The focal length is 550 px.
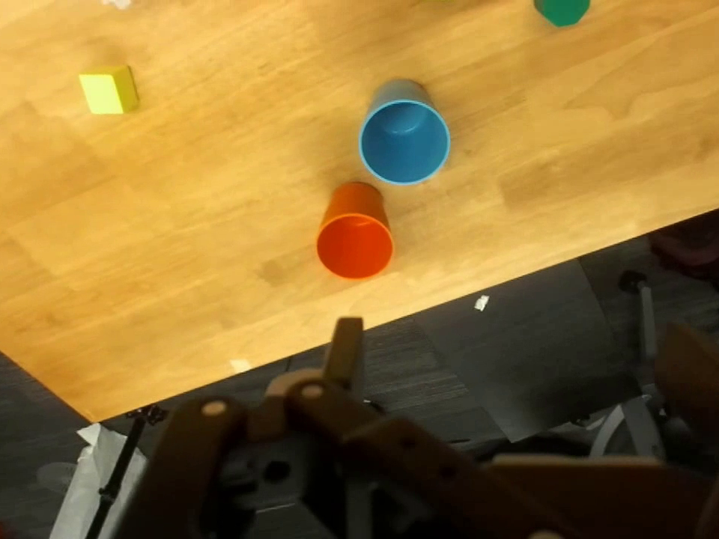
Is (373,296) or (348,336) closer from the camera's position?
(348,336)

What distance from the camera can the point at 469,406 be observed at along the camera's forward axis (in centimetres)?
188.6

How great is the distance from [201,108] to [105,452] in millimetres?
1746

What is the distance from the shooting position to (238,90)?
1.707 ft

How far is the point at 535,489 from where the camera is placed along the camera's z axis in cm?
8.6

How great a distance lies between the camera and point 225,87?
20.43 inches

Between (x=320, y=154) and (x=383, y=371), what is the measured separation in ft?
4.341

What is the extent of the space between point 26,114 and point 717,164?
0.686 metres

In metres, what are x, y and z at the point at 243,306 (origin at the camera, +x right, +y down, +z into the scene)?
(-0.139, 0.045, 0.682)

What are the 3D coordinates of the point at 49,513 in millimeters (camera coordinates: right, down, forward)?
(-1254, 996, 2343)

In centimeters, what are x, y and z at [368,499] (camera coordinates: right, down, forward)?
(0.2, 4.1, 9.7)

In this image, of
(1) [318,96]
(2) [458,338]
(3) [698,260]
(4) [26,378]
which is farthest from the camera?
(4) [26,378]

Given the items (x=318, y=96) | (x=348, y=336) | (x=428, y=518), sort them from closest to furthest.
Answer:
(x=428, y=518), (x=348, y=336), (x=318, y=96)

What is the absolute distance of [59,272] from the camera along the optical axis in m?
0.655

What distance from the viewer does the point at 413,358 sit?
5.757 ft

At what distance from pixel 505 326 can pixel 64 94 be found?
2.564 ft

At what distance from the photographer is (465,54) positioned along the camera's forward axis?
0.493m

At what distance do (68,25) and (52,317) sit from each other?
0.357 metres

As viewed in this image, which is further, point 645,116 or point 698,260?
point 698,260

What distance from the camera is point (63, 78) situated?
1.707 ft

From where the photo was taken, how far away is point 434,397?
1.865 metres

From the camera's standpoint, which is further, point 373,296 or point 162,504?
point 373,296

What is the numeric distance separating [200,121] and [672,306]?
150.5 cm
